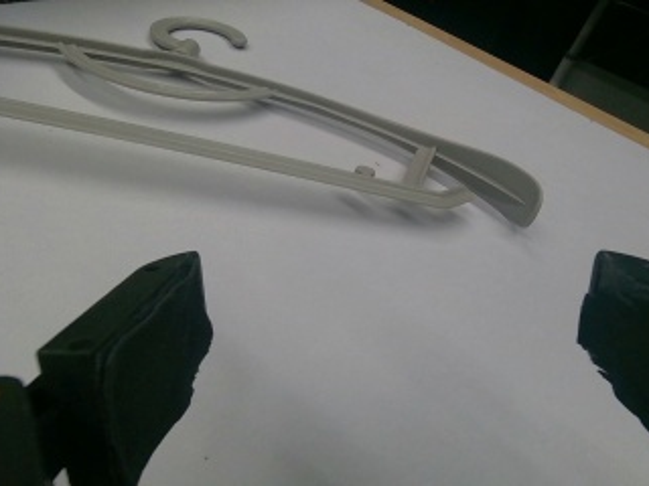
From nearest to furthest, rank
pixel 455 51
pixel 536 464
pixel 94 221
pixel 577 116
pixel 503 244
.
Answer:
pixel 536 464, pixel 94 221, pixel 503 244, pixel 577 116, pixel 455 51

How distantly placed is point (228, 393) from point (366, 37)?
0.347 metres

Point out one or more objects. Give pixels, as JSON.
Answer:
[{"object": "hanger", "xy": [232, 152]}]

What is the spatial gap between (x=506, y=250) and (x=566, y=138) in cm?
16.9

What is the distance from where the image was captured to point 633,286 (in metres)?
0.074

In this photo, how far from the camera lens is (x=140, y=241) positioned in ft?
0.604

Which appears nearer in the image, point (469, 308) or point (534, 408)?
point (534, 408)

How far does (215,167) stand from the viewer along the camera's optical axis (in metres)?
0.227

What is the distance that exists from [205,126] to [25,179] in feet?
0.294

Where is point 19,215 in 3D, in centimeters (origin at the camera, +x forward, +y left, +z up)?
(18.1, 12.0, 1.1)

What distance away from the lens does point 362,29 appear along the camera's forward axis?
15.94 inches

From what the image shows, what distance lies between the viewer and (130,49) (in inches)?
10.75

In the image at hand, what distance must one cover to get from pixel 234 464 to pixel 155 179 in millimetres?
135

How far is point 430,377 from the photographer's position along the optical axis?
166mm

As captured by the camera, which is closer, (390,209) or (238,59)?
(390,209)

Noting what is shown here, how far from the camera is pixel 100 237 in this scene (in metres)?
0.181

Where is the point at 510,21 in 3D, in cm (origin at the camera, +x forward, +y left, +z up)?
(153.4, -66.8, 79.9)

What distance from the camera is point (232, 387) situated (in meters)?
0.149
